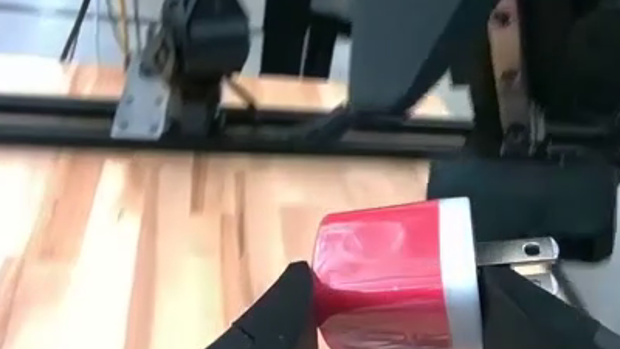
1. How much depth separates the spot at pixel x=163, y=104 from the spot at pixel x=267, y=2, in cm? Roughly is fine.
about 26 cm
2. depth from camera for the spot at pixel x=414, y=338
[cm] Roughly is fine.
about 10 cm
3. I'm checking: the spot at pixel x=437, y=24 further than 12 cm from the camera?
no
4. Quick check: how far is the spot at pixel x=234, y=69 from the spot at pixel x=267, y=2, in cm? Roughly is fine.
about 36 cm
